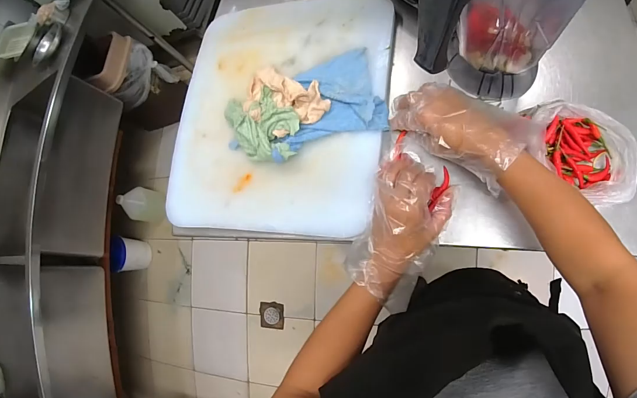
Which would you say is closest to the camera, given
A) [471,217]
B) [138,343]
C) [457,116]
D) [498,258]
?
[457,116]

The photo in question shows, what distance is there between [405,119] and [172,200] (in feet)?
1.274

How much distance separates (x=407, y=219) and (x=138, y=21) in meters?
1.544

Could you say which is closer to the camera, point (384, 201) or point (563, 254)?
point (563, 254)

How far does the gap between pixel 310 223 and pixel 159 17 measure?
1.476 meters

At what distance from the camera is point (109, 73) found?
119.6 centimetres

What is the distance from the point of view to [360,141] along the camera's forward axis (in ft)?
1.578

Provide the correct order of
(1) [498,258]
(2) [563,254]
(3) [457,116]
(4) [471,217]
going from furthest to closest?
1. (1) [498,258]
2. (4) [471,217]
3. (3) [457,116]
4. (2) [563,254]

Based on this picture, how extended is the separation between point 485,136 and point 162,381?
1873 mm

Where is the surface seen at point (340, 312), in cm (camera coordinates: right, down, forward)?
(2.4, 13.3, 41.0)

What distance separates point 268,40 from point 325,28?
0.319 feet

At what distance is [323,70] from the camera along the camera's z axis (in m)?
0.508

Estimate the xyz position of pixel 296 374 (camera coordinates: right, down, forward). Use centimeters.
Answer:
(-3.2, 19.9, 37.9)

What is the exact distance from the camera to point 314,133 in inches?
19.15

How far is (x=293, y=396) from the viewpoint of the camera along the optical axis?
1.153 feet

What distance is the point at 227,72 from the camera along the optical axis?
0.571 metres

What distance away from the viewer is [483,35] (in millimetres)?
404

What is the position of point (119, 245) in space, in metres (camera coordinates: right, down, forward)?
(-0.939, 0.170, 1.474)

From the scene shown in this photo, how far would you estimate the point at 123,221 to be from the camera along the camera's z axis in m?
1.514

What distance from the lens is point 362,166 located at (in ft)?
1.567

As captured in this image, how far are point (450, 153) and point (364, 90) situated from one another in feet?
0.523

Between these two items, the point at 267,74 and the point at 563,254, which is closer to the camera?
the point at 563,254

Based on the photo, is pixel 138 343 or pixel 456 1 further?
pixel 138 343
